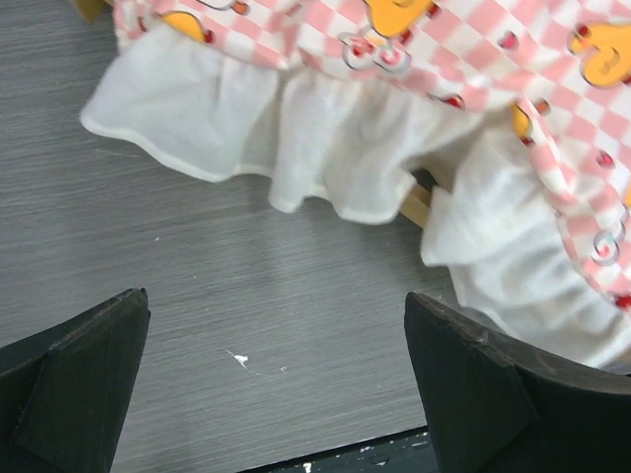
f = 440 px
Prompt: left or right to line up w/ the cream ruffle near [298, 131]? Return JSON.
Response: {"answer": "right"}

